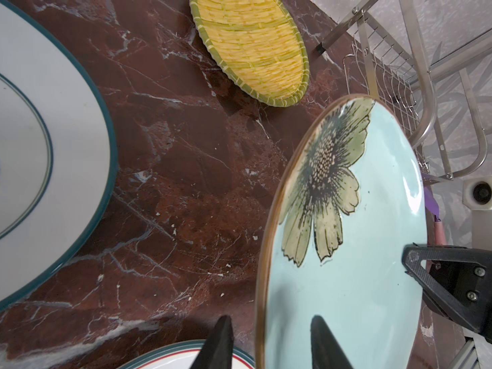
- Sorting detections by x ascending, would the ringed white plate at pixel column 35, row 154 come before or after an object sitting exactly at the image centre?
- Before
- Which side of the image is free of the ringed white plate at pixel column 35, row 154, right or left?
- Right
